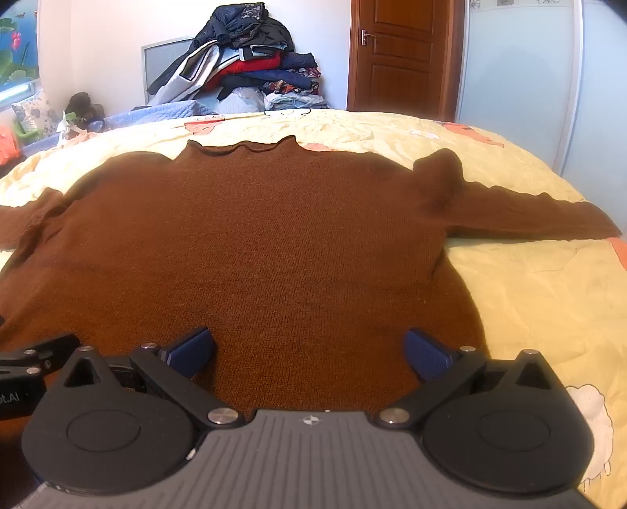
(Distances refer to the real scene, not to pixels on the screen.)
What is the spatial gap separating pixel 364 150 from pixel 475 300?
0.284 metres

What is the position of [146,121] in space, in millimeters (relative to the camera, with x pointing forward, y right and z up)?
(764, -532, 461)

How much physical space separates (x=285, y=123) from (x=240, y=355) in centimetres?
48.4

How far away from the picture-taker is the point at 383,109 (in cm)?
216.1

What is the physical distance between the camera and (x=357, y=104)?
7.006ft

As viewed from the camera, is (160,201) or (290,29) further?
(290,29)

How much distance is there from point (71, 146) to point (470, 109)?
1528mm

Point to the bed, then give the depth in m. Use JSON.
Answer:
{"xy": [529, 282], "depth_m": 0.174}

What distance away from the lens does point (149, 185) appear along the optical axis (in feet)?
0.936

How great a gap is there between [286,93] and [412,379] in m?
2.015

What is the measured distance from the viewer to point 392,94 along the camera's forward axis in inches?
81.89

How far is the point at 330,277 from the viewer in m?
0.176

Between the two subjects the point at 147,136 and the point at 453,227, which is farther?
the point at 147,136

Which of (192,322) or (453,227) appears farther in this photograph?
(453,227)

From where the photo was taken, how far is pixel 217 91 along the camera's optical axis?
161.2cm

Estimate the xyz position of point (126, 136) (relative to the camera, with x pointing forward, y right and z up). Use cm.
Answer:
(52.3, -41.7, 28.6)

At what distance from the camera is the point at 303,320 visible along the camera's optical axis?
0.495 feet

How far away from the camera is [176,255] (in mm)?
192
